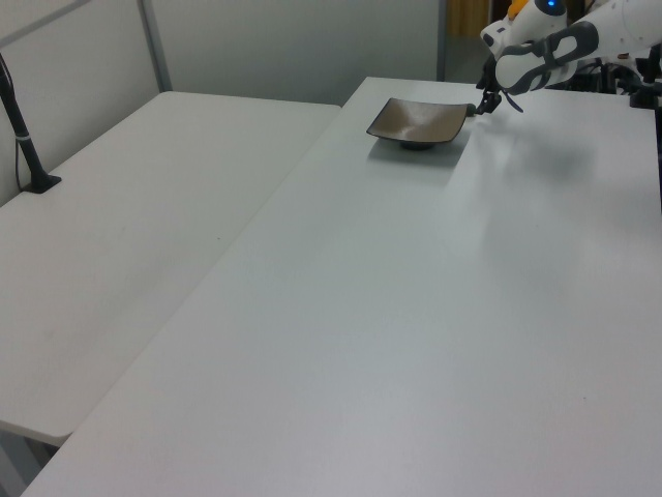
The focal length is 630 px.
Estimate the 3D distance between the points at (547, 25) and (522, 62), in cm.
11.4
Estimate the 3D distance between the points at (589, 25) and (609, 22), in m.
0.04
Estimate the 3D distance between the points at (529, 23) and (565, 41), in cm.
17.4
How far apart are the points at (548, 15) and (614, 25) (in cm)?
21.0
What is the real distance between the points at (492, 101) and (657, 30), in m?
0.49
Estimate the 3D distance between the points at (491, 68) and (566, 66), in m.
0.21
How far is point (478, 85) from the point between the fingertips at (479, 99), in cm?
4.0
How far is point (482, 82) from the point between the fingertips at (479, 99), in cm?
4.5
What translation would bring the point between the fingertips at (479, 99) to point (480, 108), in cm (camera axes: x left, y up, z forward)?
0.6, -3.0, -3.8
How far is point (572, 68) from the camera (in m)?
1.33
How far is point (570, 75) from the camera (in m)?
1.35
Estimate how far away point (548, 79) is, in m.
1.32
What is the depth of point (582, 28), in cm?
114.9
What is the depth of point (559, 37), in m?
1.19
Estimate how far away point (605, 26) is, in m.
1.13
